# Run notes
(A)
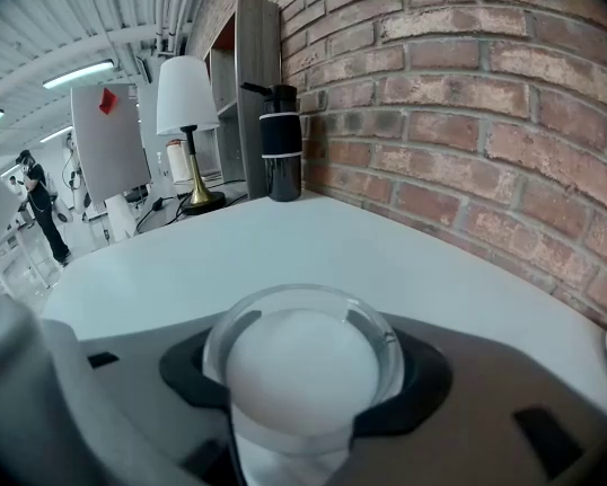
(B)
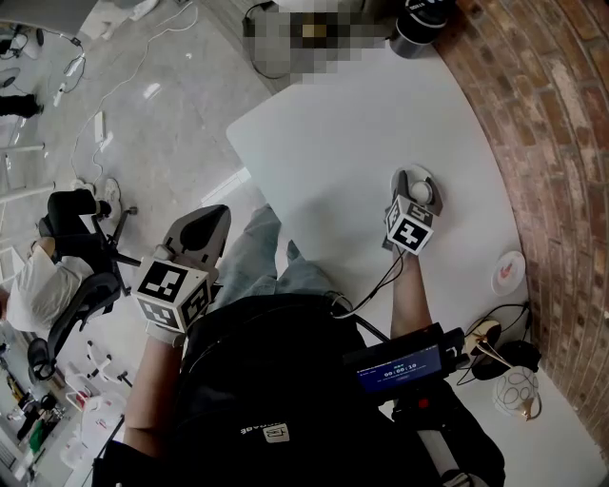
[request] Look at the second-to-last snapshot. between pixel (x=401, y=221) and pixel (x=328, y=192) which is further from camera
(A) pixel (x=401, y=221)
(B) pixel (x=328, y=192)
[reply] (B) pixel (x=328, y=192)
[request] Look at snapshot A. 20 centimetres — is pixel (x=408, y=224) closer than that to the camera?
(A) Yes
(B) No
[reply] (B) No
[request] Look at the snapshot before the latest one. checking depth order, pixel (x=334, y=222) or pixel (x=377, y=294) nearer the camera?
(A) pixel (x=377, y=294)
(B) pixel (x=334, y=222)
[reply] (A) pixel (x=377, y=294)
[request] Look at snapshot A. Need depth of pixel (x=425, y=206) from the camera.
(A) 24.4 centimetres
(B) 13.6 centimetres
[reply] (A) 24.4 centimetres
